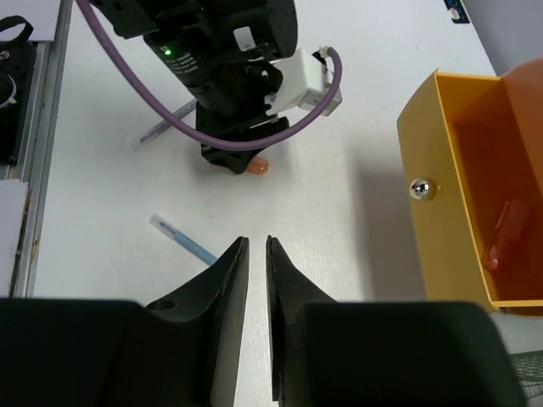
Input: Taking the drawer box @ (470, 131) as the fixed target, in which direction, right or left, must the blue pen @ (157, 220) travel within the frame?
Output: Right.
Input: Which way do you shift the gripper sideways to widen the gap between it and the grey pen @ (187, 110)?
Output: Right.
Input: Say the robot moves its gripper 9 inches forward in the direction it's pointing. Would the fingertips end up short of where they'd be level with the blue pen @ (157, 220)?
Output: No.
